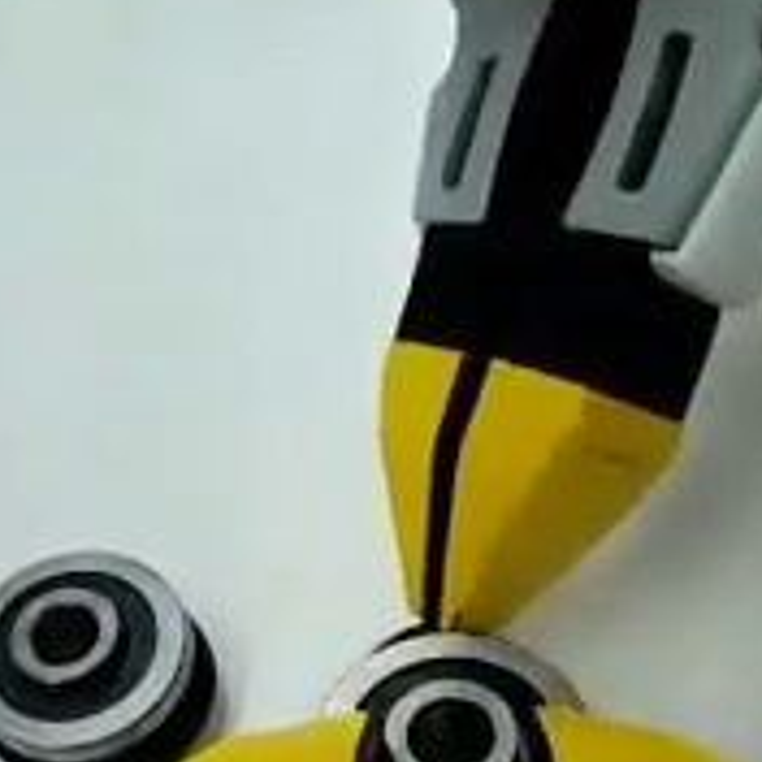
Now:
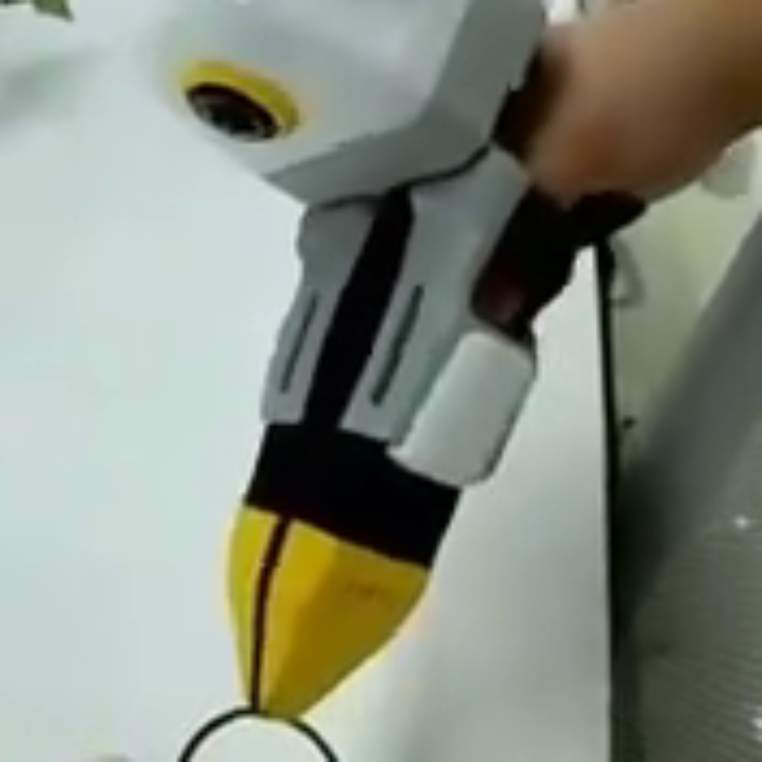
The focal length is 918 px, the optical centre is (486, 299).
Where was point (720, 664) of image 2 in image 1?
out of view
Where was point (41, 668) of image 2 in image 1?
[26, 453]
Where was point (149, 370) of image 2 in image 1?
[210, 137]
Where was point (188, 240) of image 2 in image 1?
[265, 26]
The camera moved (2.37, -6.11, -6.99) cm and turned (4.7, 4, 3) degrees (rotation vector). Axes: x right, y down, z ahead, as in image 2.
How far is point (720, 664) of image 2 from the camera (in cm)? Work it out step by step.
Same point in image 1: out of view, so can't triangulate
Estimated depth ≈ 24.8 cm
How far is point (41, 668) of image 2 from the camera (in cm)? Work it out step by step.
Same point in image 1: (26, 453)
Lens distortion: too large to triangulate
Estimated depth ≈ 25.4 cm
